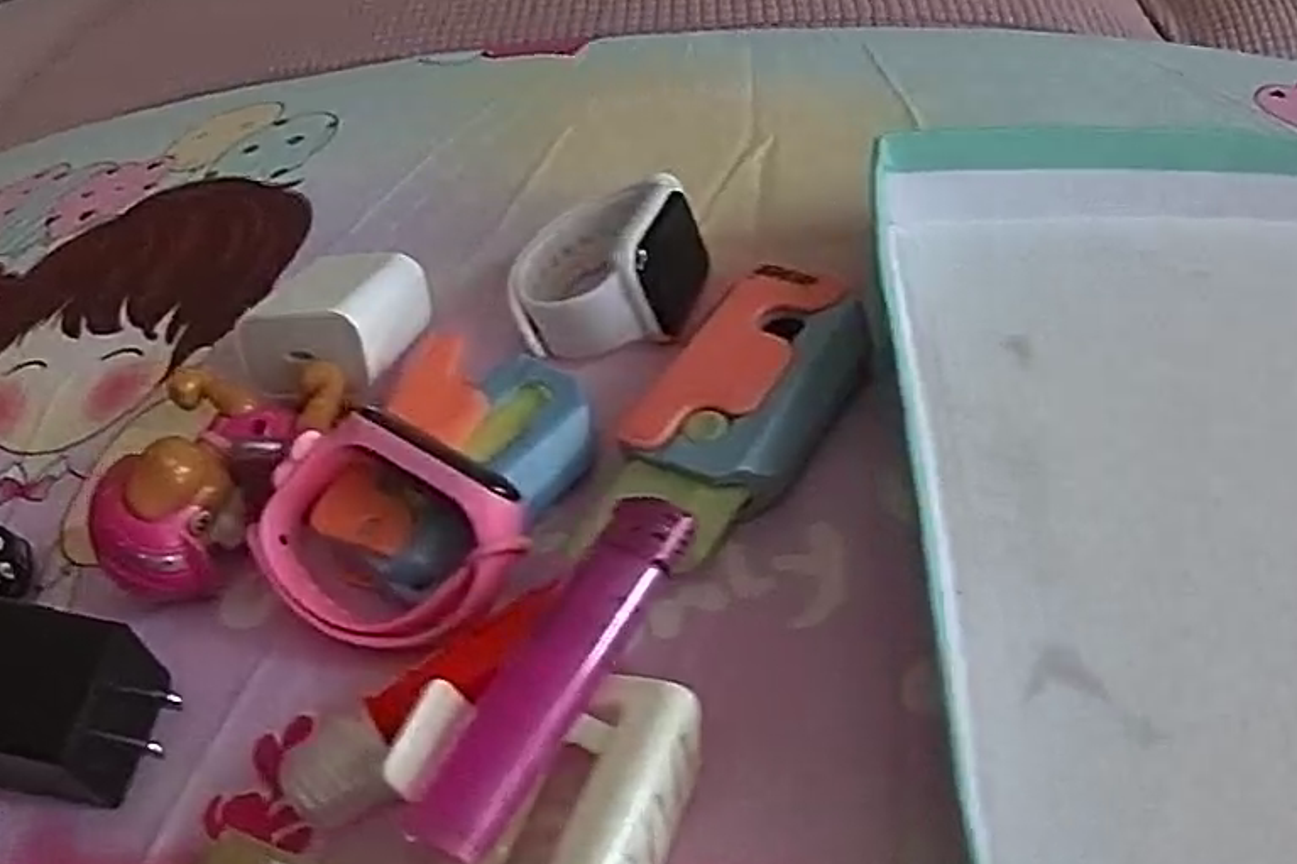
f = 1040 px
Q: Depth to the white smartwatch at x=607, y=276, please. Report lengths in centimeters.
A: 26.3
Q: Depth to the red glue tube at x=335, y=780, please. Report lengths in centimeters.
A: 19.8
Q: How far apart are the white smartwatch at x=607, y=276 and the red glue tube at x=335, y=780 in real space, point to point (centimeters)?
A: 14.5
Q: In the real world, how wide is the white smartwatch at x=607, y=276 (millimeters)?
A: 57
